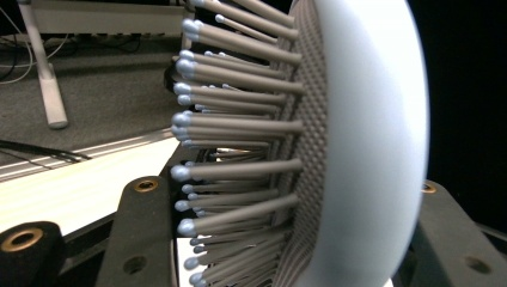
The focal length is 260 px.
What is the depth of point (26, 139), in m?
1.058
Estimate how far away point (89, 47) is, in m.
1.651
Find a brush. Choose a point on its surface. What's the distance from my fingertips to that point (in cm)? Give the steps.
Where the fingertips would meet: pixel (276, 148), depth ≈ 11.2 cm
Brush: pixel (301, 194), depth ≈ 6.7 cm
Ahead = object depth − fingertip depth = 6.7 − 11.2 = -4.5 cm
Right of the fingertips ≈ 0.3 cm
Down from the fingertips ≈ 1.1 cm
Straight-line distance = √(ahead² + right² + down²) = √((-4.5)² + 0.3² + 1.1²) = 4.6 cm
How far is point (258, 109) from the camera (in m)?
0.077
